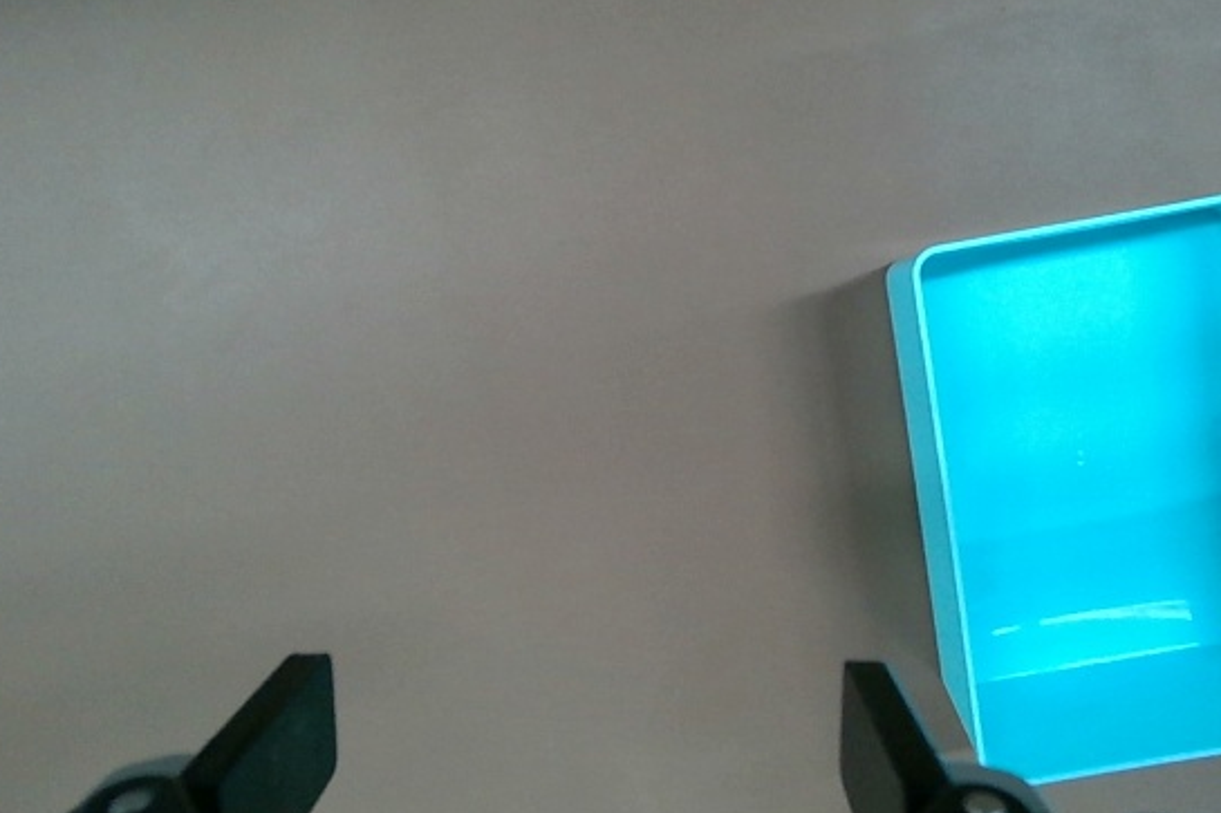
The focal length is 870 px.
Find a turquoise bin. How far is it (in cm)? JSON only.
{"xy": [1132, 386], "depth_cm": 58.0}
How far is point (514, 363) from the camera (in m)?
0.580
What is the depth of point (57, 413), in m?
0.588
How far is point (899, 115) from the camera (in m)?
0.558
